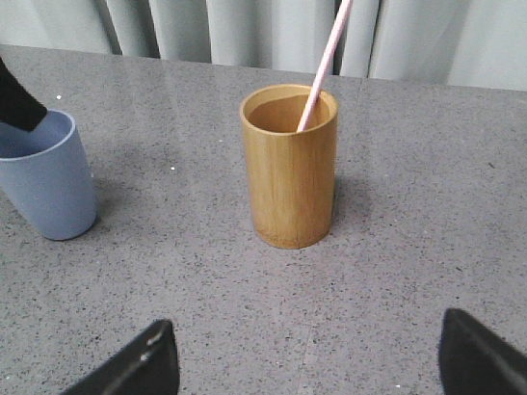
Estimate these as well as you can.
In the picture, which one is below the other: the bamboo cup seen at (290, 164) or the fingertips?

the fingertips

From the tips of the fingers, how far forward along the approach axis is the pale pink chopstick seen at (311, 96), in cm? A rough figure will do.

32

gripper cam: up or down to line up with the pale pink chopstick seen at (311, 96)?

up

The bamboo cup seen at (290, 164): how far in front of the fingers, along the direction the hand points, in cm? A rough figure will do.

27

